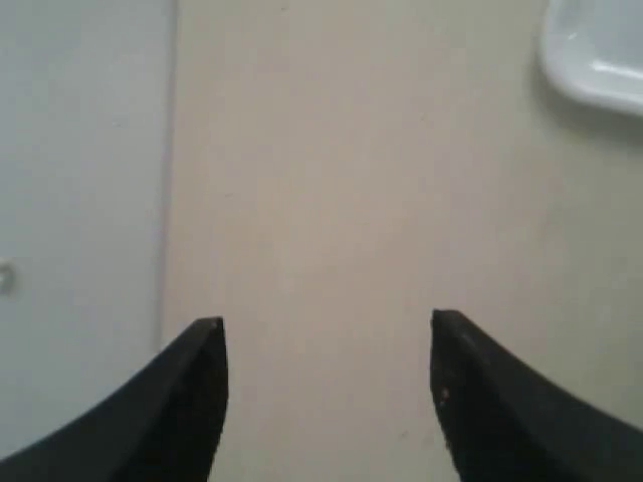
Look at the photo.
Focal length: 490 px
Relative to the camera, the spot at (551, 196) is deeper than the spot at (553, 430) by 0.18 m.
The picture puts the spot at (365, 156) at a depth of 0.29 m.
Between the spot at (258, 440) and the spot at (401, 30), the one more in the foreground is the spot at (401, 30).
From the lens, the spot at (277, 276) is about 0.35 m away.
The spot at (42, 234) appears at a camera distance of 0.35 m.
